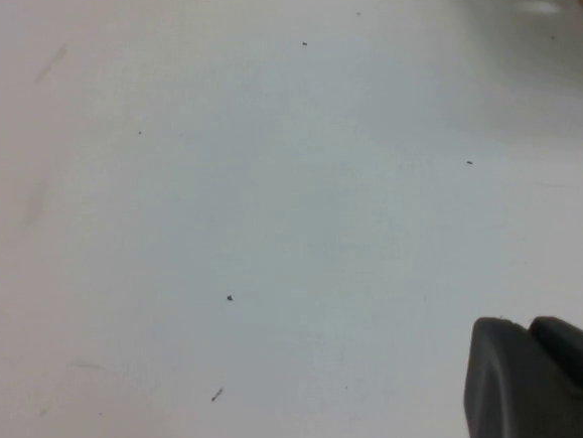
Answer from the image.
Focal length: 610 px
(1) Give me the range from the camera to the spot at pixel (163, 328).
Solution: In camera coordinates, the spot at pixel (163, 328) has a depth of 274 millimeters.
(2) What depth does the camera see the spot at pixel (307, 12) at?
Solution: From where the picture was taken, the spot at pixel (307, 12) is about 523 millimeters away.
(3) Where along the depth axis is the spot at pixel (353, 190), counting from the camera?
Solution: Seen from the camera, the spot at pixel (353, 190) lies at a depth of 345 millimeters.
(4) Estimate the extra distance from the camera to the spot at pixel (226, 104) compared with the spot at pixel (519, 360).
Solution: The depth gap between the spot at pixel (519, 360) and the farther spot at pixel (226, 104) is 325 millimeters.
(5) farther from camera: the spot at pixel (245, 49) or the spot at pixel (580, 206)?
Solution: Of the spot at pixel (245, 49) and the spot at pixel (580, 206), the one sitting further away is the spot at pixel (245, 49).
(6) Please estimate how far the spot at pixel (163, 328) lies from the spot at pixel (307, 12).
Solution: From the spot at pixel (163, 328) to the spot at pixel (307, 12) it is 342 millimeters.
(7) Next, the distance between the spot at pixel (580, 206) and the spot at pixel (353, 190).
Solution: From the spot at pixel (580, 206) to the spot at pixel (353, 190) it is 121 millimeters.
